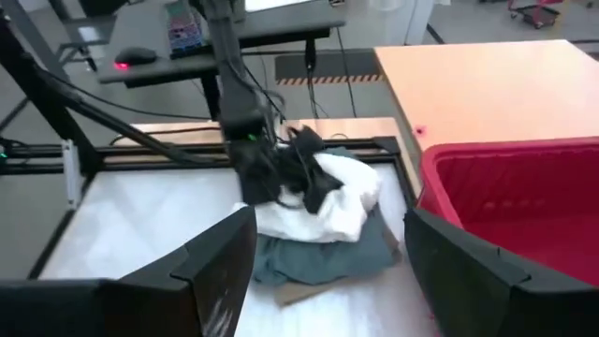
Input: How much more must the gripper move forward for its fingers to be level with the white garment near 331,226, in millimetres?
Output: 342 mm.
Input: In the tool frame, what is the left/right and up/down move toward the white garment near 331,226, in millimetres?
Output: Right 37 mm, down 210 mm.
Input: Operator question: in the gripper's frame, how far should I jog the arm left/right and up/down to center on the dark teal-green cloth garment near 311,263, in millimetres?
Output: Right 3 mm, down 279 mm.
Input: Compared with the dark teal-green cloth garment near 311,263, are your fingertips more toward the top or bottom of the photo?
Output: Top.
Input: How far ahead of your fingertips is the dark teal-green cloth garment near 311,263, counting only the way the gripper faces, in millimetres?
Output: 334 mm.
